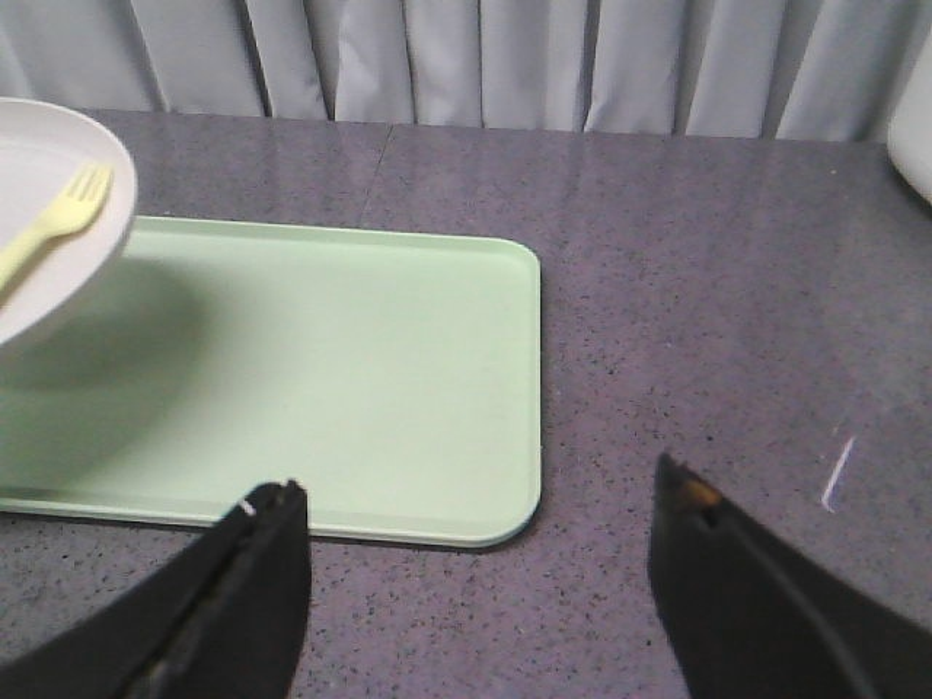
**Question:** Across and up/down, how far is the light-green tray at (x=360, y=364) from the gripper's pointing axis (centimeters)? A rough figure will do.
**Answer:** Left 7 cm; down 10 cm.

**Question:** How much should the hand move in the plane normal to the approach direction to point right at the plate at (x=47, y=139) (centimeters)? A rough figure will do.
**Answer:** Left 24 cm; up 3 cm.

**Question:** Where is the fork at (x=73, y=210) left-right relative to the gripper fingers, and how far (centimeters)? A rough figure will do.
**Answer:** Left 21 cm.

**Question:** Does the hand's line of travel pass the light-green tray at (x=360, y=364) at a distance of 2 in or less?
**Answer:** Nope.

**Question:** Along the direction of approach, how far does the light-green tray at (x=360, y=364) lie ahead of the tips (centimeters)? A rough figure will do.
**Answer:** Roughly 30 cm.

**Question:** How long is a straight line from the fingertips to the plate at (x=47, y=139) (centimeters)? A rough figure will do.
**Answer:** Roughly 41 cm.

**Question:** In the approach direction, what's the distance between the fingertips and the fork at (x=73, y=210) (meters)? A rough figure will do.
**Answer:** Roughly 0.28 m.

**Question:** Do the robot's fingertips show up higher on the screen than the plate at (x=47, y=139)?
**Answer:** Nope.

